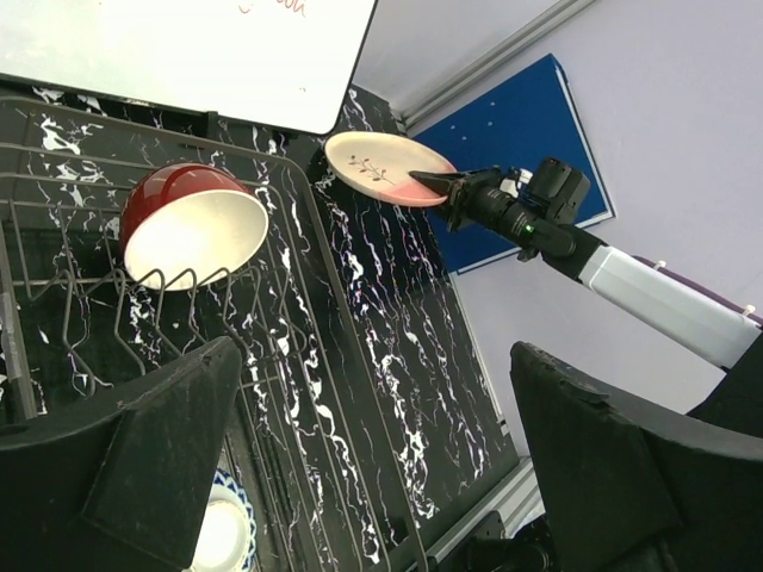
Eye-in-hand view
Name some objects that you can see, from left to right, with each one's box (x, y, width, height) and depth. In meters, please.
1. whiteboard: [0, 0, 376, 135], 0.538 m
2. metal dish rack: [0, 98, 334, 473], 0.357 m
3. red bowl: [120, 163, 148, 128], 0.337 m
4. blue and white bowl: [190, 468, 66, 104], 0.308 m

